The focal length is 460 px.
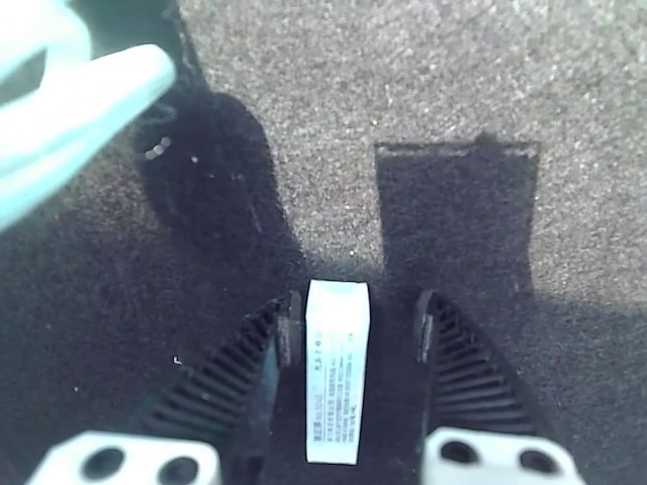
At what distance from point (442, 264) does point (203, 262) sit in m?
0.07

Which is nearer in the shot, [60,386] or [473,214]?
[473,214]

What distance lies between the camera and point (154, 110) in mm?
107

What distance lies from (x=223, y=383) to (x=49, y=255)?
0.07m

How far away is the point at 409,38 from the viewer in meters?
0.10

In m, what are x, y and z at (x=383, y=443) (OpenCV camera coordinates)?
(0.022, 0.071, 0.159)

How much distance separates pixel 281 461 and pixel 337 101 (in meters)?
0.13

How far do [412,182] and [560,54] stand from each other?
0.131 ft

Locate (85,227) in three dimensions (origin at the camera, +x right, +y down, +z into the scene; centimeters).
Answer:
(-6.3, -0.2, 12.4)

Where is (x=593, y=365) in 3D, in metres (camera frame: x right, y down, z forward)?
(0.081, 0.038, 0.135)

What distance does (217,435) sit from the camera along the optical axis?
0.08 meters

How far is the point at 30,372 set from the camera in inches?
6.05

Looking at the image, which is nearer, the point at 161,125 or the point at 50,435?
the point at 161,125

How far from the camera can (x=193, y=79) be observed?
0.10 metres

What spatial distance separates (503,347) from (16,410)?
16.8 cm

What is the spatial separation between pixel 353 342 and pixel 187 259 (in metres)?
0.05

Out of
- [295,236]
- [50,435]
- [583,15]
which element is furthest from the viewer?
[50,435]

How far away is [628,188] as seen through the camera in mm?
109

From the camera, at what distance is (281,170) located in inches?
4.42

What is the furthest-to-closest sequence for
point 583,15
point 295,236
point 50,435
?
1. point 50,435
2. point 295,236
3. point 583,15

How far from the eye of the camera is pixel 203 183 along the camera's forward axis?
0.12m

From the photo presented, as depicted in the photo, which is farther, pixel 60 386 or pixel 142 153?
pixel 60 386

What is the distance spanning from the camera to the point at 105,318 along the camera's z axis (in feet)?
0.46
